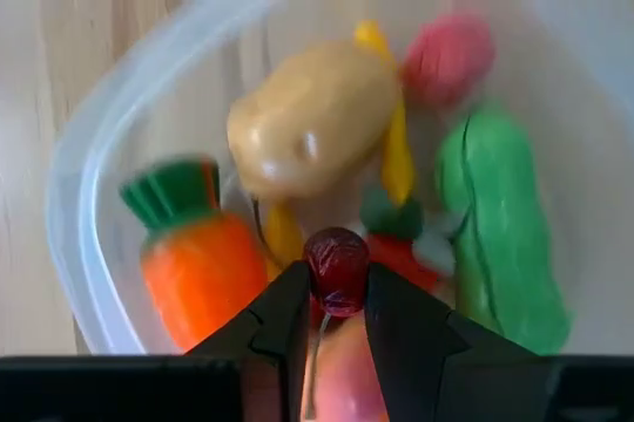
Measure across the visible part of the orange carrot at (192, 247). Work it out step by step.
Physical span ≈ 4.0 cm
Edges: (142, 273), (245, 221)
Span in the image = √((245 - 142)² + (273 - 221)²) = 115 px
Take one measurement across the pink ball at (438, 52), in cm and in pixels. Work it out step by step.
Physical span ≈ 2.6 cm
Edges: (417, 36), (476, 83)
Span in the image = √((476 - 417)² + (83 - 36)²) = 75 px
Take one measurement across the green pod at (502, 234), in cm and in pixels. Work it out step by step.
Physical span ≈ 2.9 cm
Edges: (453, 245), (546, 225)
Span in the image = √((546 - 453)² + (245 - 225)²) = 95 px
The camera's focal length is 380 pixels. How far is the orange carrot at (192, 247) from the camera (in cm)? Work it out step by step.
Depth = focal length × physical span / span in the image = 380 × 4.0 / 115 = 13.2 cm
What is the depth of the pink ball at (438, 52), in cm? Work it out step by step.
Depth = focal length × physical span / span in the image = 380 × 2.6 / 75 = 13.2 cm
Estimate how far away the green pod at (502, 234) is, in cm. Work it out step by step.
Depth = focal length × physical span / span in the image = 380 × 2.9 / 95 = 11.6 cm
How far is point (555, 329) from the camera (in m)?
0.12
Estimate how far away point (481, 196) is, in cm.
11.9
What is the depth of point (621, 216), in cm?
14.3
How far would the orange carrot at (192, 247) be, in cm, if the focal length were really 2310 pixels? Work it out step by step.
Depth = focal length × physical span / span in the image = 2310 × 4.0 / 115 = 80.3 cm
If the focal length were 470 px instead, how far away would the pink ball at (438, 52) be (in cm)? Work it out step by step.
Depth = focal length × physical span / span in the image = 470 × 2.6 / 75 = 16.3 cm
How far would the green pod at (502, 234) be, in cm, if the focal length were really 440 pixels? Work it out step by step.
Depth = focal length × physical span / span in the image = 440 × 2.9 / 95 = 13.4 cm
